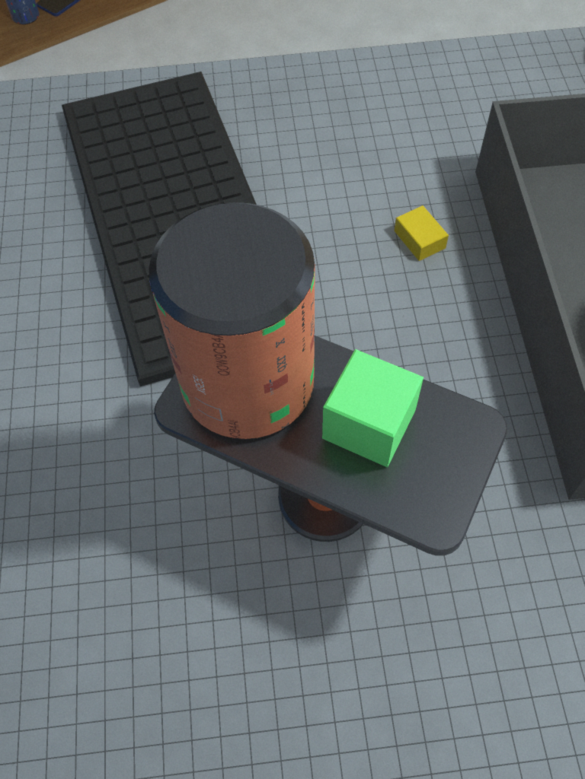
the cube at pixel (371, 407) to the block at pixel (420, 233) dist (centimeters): 27.4
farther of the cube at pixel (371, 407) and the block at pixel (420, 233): block
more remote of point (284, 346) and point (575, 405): point (575, 405)
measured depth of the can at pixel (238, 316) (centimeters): 34.0
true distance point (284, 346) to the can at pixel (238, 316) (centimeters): 3.3
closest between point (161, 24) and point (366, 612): point (366, 612)
